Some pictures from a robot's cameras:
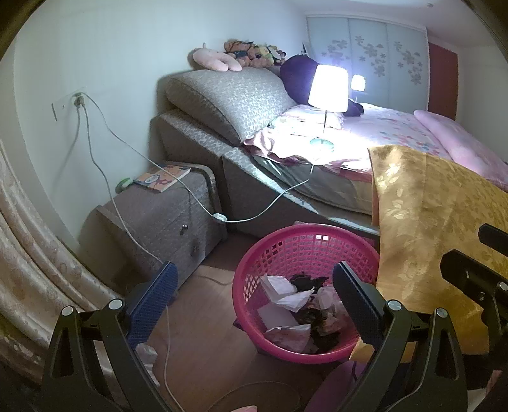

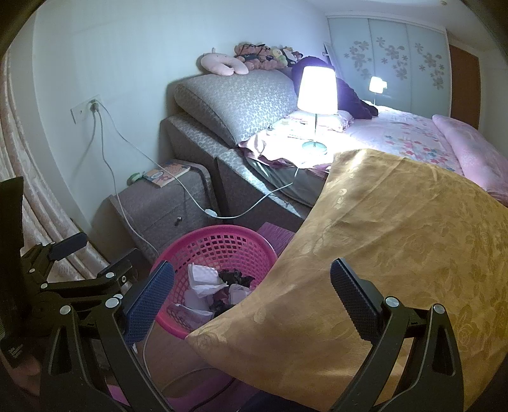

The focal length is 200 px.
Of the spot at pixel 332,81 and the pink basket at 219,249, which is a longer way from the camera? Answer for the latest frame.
spot at pixel 332,81
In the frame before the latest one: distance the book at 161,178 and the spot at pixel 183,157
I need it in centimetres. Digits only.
17.0
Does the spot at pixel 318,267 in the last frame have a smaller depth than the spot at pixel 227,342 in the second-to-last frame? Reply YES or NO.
YES.
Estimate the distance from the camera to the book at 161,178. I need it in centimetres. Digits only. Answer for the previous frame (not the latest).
79.8
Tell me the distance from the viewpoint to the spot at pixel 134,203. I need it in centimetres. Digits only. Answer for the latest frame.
73.4
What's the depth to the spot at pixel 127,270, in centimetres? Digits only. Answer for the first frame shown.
86.2
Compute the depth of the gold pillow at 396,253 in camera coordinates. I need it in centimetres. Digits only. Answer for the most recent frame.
17.6
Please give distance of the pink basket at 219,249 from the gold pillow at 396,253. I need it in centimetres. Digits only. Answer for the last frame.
29.8
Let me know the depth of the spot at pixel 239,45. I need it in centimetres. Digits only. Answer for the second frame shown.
113.3
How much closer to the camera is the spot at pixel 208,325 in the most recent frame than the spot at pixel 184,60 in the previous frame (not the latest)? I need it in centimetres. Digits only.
70.3
